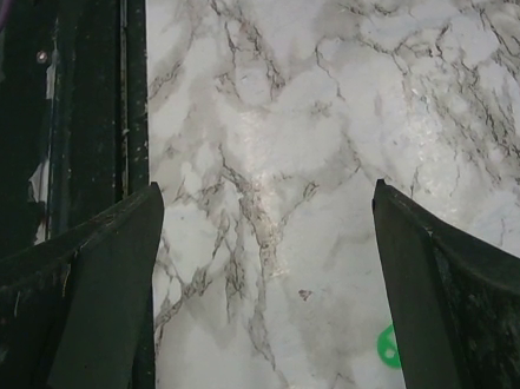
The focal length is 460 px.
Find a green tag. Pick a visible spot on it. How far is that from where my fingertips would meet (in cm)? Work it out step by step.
Where the fingertips would meet: at (267, 198), depth ≈ 14.9 cm
Green tag: at (383, 351), depth ≈ 27.2 cm
Forward = object depth − fingertip depth = 27.2 − 14.9 = 12.3 cm
Right of the fingertips ≈ 6.4 cm
Down from the fingertips ≈ 10.8 cm
Total distance = √(forward² + right² + down²) = √(12.3² + 6.4² + 10.8²) = 17.6 cm
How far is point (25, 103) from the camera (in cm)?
42.1
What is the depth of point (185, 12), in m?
0.414
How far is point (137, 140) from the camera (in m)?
0.383
